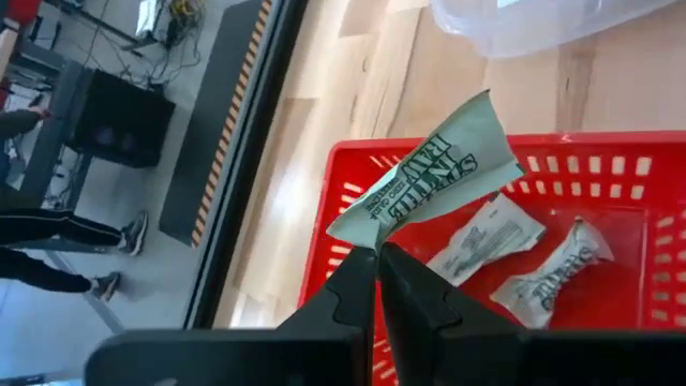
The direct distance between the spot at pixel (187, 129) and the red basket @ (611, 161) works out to 2.2 m.
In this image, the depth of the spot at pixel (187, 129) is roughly 2.0 m.
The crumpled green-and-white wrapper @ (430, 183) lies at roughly 0.1 m from the camera.
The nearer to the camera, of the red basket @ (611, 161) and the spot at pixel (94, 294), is the red basket @ (611, 161).
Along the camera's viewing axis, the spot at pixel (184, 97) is 2.1 m out.
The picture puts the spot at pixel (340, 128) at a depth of 0.3 m.
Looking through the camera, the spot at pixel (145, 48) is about 2.7 m away.
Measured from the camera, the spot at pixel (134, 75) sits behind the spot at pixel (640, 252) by 2.6 m.
